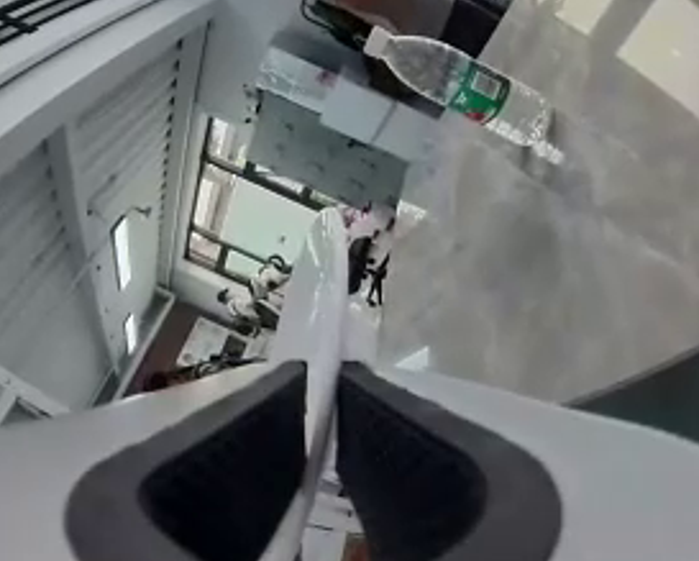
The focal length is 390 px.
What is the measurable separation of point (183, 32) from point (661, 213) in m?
3.485

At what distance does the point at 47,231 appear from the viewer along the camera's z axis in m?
2.669

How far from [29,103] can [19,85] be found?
0.620 ft

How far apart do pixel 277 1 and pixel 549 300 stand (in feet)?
11.914

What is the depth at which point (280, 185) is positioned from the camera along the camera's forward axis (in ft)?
16.678

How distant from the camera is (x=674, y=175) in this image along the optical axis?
9.45 inches

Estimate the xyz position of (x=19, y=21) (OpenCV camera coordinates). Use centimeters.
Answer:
(-255.0, -181.9, 189.9)

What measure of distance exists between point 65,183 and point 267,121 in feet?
6.349

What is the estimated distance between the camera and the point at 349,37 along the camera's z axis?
280.7 centimetres

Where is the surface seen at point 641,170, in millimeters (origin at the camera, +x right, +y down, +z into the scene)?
(243, -77, 273)

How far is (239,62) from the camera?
3416mm

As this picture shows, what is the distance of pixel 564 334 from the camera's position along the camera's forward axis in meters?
0.317

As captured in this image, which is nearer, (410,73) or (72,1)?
(410,73)

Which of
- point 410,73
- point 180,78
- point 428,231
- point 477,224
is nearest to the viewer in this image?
point 410,73

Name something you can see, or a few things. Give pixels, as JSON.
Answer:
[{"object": "plate", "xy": [311, 359]}]

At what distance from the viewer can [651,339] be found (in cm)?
23.4

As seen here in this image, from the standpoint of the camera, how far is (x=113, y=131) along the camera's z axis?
9.709ft

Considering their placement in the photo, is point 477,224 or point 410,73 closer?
point 410,73
